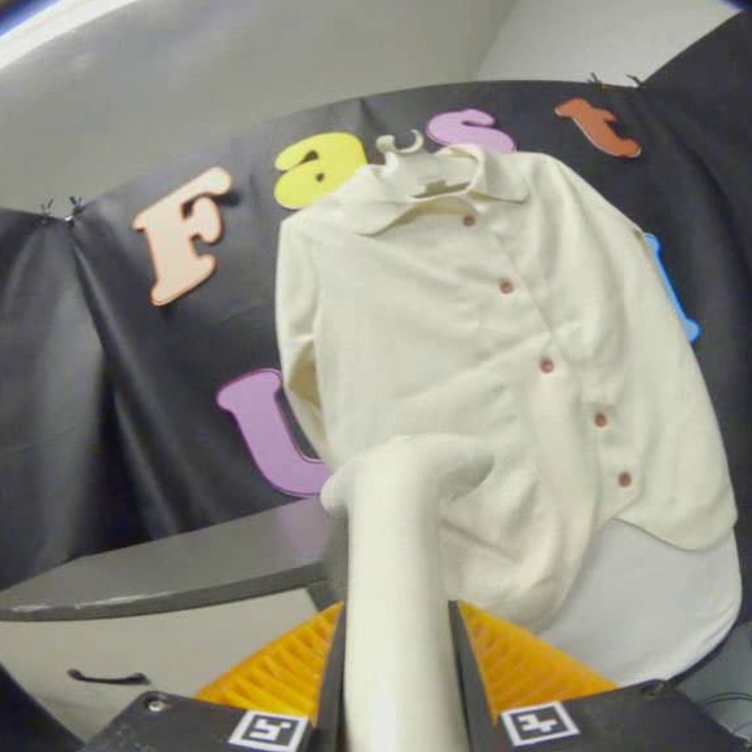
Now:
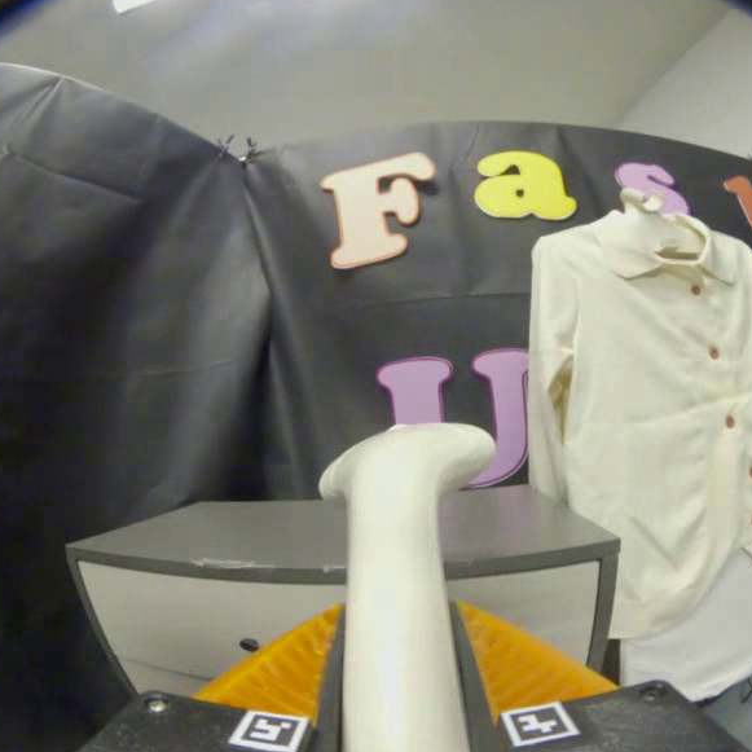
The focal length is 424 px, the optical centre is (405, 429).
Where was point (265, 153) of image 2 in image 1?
[88, 207]
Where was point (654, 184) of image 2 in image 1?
[469, 128]
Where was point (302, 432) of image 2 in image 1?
[164, 473]
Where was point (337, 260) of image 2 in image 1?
[157, 297]
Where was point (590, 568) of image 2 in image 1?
[296, 595]
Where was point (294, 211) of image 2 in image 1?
[118, 258]
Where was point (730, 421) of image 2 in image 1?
[546, 364]
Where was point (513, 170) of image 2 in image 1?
[311, 156]
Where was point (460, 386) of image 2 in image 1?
hidden
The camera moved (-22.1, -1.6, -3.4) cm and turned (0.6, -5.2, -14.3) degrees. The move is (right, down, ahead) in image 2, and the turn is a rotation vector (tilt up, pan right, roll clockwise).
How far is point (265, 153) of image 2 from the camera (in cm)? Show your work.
Match in image 1: (88, 207)
Lens distortion: too large to triangulate
Depth by eye ~ 85.8 cm
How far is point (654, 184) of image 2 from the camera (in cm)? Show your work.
Match in image 1: (469, 128)
Lens distortion: too large to triangulate
Depth by eye ~ 78.1 cm
